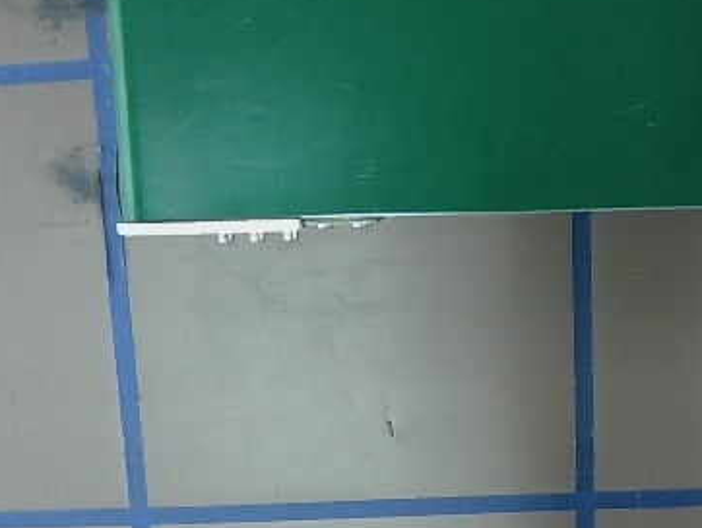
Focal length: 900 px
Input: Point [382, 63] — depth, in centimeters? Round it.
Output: 38 cm.
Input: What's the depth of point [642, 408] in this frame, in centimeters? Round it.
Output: 46 cm.
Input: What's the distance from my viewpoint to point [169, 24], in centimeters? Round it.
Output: 39 cm.
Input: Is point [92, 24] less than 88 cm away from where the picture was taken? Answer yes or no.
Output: Yes.
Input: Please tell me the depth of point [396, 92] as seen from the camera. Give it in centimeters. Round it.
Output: 38 cm.
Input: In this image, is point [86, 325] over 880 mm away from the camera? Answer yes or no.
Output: No.
